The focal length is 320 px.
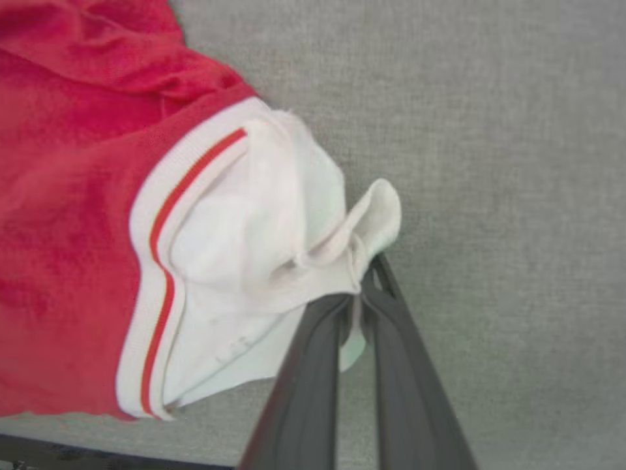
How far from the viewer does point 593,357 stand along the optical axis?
122 mm

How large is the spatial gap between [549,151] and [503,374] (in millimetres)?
96

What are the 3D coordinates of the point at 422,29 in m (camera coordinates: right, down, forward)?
(0.046, -0.086, 0.127)

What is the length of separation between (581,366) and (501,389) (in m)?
0.037

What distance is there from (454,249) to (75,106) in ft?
0.550

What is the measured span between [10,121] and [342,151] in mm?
138

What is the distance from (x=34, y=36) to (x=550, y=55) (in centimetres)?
21.8

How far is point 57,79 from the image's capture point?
14.0cm

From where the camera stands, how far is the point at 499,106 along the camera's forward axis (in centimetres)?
12.3

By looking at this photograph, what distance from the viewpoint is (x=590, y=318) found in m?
0.122

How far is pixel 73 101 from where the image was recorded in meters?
0.140

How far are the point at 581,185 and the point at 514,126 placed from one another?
3.8 cm

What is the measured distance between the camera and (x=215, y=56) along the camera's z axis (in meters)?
0.132

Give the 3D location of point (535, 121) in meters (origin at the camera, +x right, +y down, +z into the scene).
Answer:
(0.093, -0.047, 0.121)

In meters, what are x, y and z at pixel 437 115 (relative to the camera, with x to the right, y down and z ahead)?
(0.051, -0.049, 0.125)

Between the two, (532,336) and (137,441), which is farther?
(137,441)

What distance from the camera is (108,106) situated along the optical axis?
138 millimetres

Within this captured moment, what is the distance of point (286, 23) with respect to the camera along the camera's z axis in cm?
13.1

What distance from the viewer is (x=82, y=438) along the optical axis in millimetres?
147
